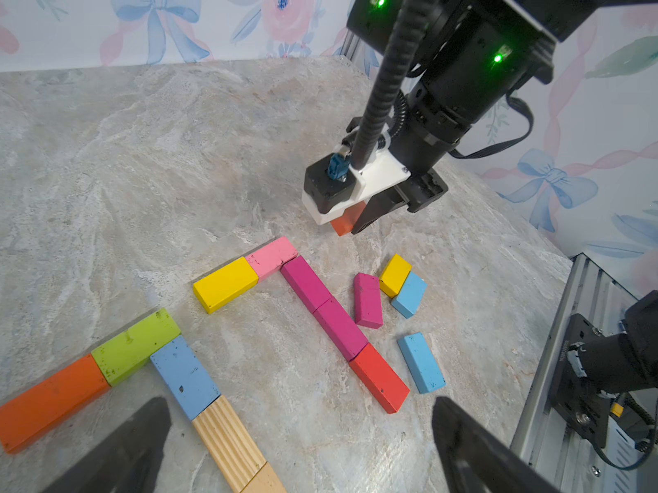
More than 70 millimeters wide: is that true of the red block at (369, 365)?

No

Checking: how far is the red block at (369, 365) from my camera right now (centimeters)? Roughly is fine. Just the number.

29

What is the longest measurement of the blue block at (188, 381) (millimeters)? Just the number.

60

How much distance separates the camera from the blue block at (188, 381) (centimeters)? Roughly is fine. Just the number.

23

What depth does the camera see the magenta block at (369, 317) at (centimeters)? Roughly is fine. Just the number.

32

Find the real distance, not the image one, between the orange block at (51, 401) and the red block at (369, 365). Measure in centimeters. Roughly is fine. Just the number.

26

